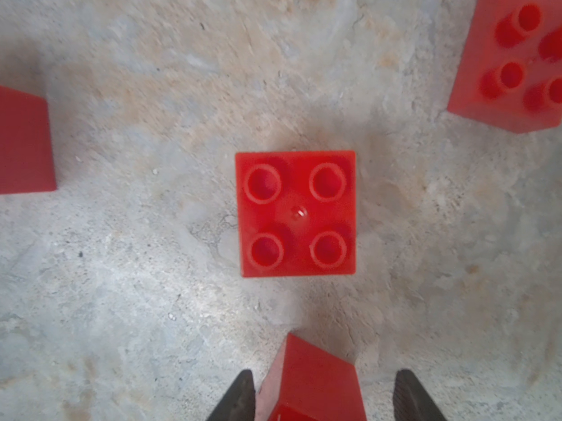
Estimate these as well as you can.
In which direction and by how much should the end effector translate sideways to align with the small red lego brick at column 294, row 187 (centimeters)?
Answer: Left: 0.9 cm.
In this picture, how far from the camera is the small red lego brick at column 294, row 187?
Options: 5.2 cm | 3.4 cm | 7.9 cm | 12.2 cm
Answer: 7.9 cm
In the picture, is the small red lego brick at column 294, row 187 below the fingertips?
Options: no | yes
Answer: no
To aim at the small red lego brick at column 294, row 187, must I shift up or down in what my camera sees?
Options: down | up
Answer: up
